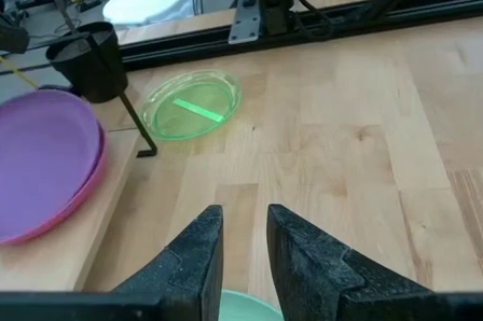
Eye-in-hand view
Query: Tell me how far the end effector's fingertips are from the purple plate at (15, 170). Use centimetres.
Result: 39.5 cm
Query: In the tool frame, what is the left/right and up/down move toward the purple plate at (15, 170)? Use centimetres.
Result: left: 24.9 cm / down: 9.3 cm
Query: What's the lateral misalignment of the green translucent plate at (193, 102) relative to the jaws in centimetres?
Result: left: 4.3 cm
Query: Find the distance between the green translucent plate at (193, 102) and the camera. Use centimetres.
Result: 52.8 cm
